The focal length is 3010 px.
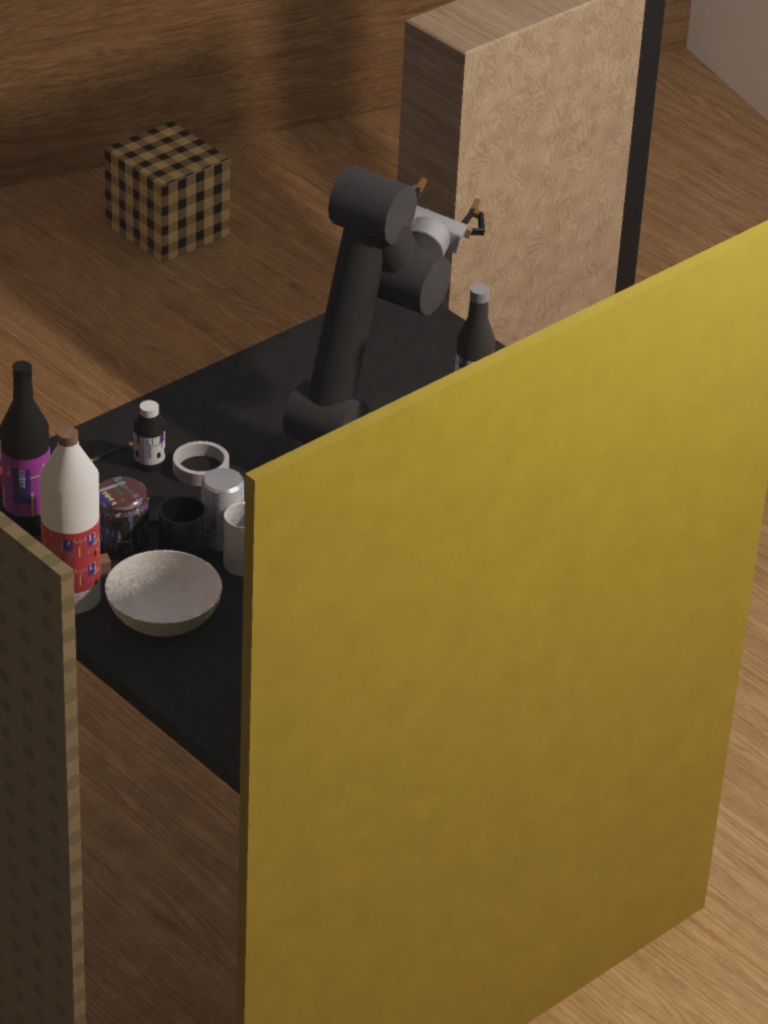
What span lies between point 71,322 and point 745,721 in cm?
192.7

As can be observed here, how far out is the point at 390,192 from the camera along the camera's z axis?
4669mm

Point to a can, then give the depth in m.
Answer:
(218,500), 4.676 m

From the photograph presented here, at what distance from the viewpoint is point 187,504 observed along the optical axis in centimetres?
470.3

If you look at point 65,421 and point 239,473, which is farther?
point 65,421

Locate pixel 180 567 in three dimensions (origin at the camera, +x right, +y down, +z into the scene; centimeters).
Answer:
(-31.4, 8.6, 464.5)

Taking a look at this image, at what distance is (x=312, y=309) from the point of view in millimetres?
6947

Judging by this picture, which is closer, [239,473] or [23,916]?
[23,916]

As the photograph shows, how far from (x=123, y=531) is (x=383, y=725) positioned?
55.0 centimetres

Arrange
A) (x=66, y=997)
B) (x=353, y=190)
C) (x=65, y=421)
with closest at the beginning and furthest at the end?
(x=66, y=997), (x=353, y=190), (x=65, y=421)

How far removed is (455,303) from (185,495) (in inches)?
42.81

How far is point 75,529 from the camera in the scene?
450.8 centimetres

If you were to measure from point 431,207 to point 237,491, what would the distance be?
1055mm

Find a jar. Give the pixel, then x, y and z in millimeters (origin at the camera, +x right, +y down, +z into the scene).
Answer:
(123, 516), at (-404, 7, 4672)

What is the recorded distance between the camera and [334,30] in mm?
7483

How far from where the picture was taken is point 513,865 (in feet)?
16.109

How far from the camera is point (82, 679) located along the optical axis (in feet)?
19.289

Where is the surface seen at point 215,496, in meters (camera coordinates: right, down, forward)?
(-0.261, -0.024, 4.673)

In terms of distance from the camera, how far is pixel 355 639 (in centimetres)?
429.3
